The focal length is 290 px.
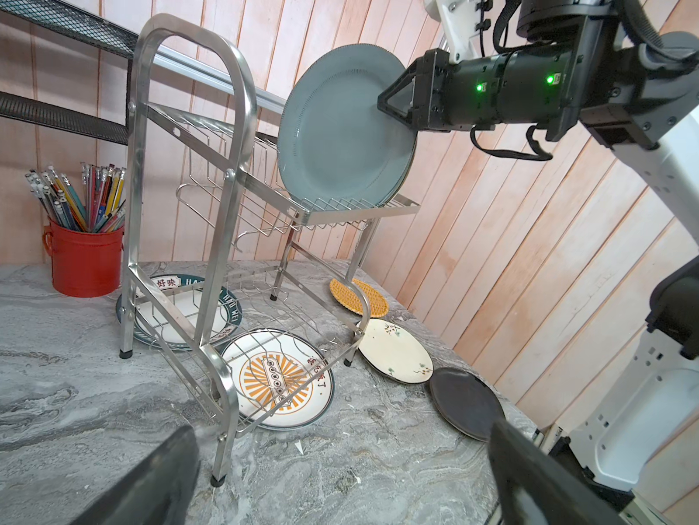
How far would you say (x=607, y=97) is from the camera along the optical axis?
0.812 feet

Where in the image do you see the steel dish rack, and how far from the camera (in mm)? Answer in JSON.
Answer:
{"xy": [244, 91], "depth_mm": 230}

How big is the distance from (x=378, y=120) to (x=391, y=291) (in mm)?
739

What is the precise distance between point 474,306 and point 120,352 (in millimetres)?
823

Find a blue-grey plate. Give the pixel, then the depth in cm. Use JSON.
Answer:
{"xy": [340, 136], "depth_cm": 37.5}

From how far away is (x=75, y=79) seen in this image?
0.460 metres

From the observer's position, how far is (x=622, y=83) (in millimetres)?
241

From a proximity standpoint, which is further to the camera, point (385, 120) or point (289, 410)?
point (289, 410)

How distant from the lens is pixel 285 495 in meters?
0.357

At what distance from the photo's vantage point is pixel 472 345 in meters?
0.860

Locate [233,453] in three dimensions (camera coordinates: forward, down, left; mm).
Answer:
(374, 234, 152)

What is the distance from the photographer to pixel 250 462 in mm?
374

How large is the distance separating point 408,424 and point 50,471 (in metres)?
0.486

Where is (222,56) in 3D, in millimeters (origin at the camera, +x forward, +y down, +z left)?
(228, -148, 98)

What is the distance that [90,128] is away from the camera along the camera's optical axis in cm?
41.4

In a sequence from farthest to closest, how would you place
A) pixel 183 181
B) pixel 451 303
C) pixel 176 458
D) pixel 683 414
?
1. pixel 451 303
2. pixel 183 181
3. pixel 683 414
4. pixel 176 458

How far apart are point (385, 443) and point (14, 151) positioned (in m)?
0.729

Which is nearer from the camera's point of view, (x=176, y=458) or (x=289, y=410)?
(x=176, y=458)

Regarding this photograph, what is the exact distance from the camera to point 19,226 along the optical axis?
0.486 meters
